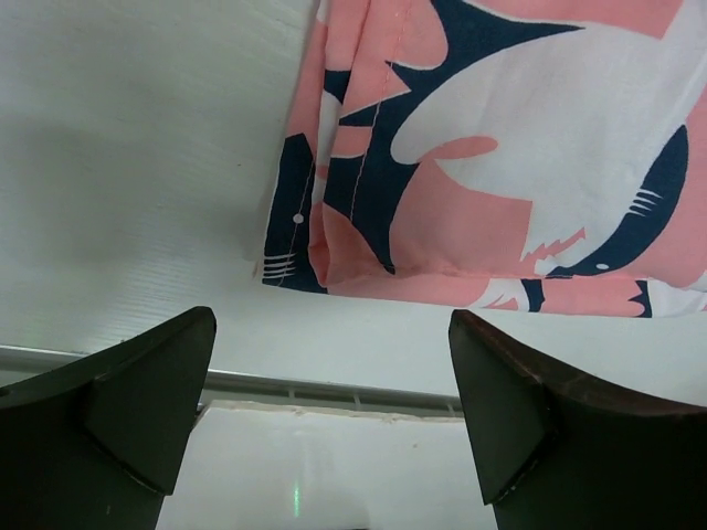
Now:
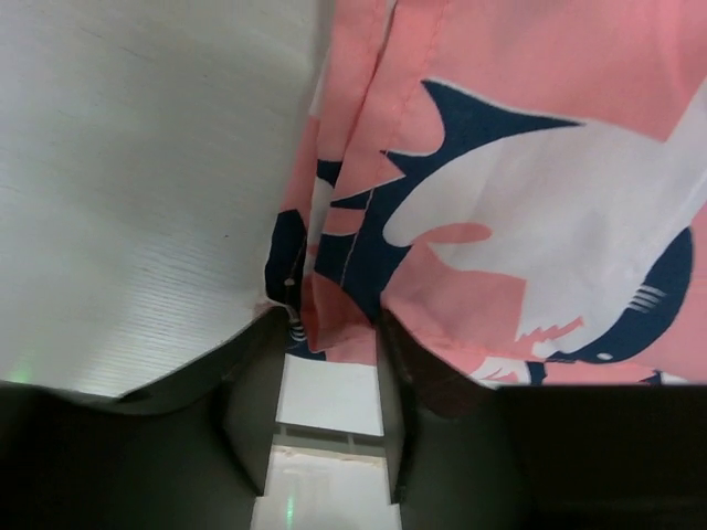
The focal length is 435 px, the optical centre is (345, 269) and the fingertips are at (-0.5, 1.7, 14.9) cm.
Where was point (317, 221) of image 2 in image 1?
[326, 140]
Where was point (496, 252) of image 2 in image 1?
[502, 165]
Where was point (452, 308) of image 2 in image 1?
[459, 230]
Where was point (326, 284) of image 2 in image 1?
[336, 217]
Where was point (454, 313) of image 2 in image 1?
[461, 235]
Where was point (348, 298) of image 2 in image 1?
[358, 232]
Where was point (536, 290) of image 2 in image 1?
[540, 204]
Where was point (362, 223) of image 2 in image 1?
[370, 142]
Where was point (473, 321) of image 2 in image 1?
[480, 243]
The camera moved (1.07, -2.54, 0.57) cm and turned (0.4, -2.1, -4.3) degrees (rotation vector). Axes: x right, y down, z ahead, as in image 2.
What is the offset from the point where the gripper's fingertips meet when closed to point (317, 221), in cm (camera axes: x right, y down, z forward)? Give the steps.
Match in image 1: (326, 140)
Lens distortion: small
Without the rotation = (326, 140) rotated by (-0.4, 2.1, 4.3) degrees = (352, 143)
Parallax in y = 143 - 221 = -78 px
Pixels from centre = 143 - 269 = -126 px
Depth = (focal length · move down - pixels from centre · move ahead) / parallax = (435 · (-2.54) - (-126) · 0.57) / (-78) = (-1104.9 - (-71.82)) / (-78) = -1033.08 / (-78) = 13.2 cm
Right of the camera = (x - centre x) · depth / focal length = (317 - 345) · 13.2 / 435 = -0.8 cm
Down from the camera = (y - centre y) · depth / focal length = (221 - 269) · 13.2 / 435 = -1.5 cm
From the fingertips = (right, down, depth) - fingertips = (-0.8, -1.5, 13.2) - (-0.5, 1.7, 14.9) = (-0.3, -3.2, -1.7) cm
Would the fingertips close on that exact spot? no
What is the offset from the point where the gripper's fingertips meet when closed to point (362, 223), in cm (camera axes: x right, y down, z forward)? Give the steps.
Match in image 1: (370, 142)
Lens distortion: small
Without the rotation = (370, 142) rotated by (-0.4, 2.1, 4.3) degrees = (395, 148)
Parallax in y = 148 - 223 = -75 px
Pixels from centre = 148 - 269 = -121 px
Depth = (focal length · move down - pixels from centre · move ahead) / parallax = (435 · (-2.54) - (-121) · 0.57) / (-75) = (-1104.9 - (-68.97)) / (-75) = -1035.93 / (-75) = 13.8 cm
Right of the camera = (x - centre x) · depth / focal length = (362 - 345) · 13.8 / 435 = 0.5 cm
Down from the camera = (y - centre y) · depth / focal length = (223 - 269) · 13.8 / 435 = -1.5 cm
From the fingertips = (right, down, depth) - fingertips = (0.5, -1.5, 13.8) - (-0.5, 1.7, 14.9) = (1.0, -3.2, -1.1) cm
Would the fingertips close on that exact spot? no
